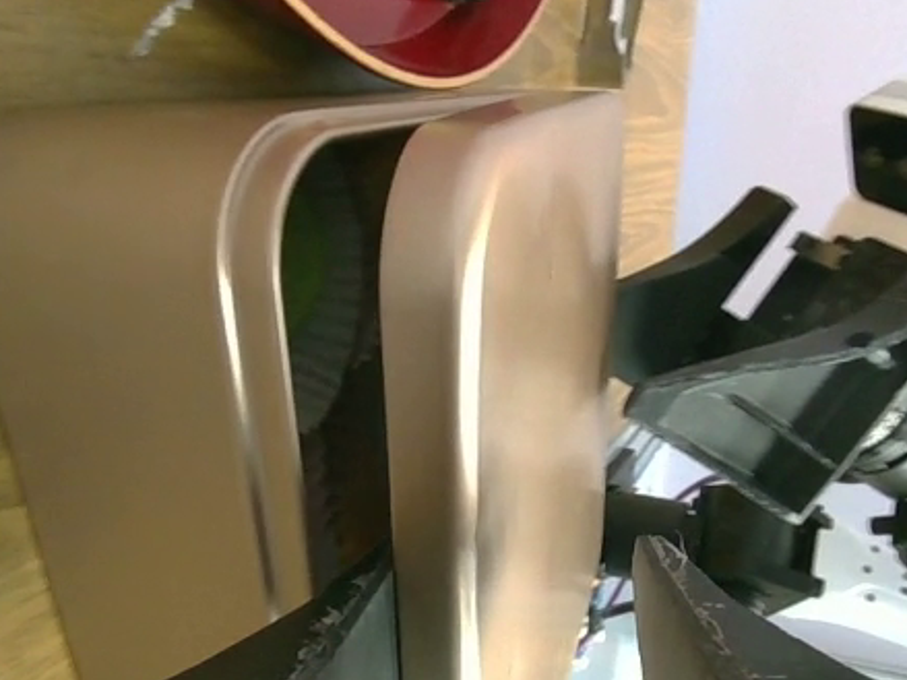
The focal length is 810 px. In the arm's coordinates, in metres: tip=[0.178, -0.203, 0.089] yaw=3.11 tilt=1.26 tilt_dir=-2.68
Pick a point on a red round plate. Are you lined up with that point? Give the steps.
Red round plate: pixel (379, 7)
Where the gripper would land if lowered straight down: (506, 552)
Offset right in the picture ≈ 0.106 m (measured in the arm's xy plane; from this camera angle, the point appears left of the landing spot)
Offset up in the picture ≈ 0.102 m
Picture right, in the arm's axes = (cos(yaw), sin(yaw)) = (cos(3.11), sin(3.11)) = (-1.000, 0.032)
Picture up, in the arm's axes = (-sin(yaw), cos(yaw)) = (-0.032, -1.000)
Move = offset right * picture right + offset up * picture up = 0.106 * (-1.000, 0.032) + 0.102 * (-0.032, -1.000) = (-0.109, -0.099) m
Target = tip + move = (0.178, -0.203) + (-0.109, -0.099) = (0.069, -0.302) m
Length of the move = sqrt((-0.109)^2 + (-0.099)^2) = 0.147 m
Lined up (within 0.02 m)? 0.147 >= 0.02, so no
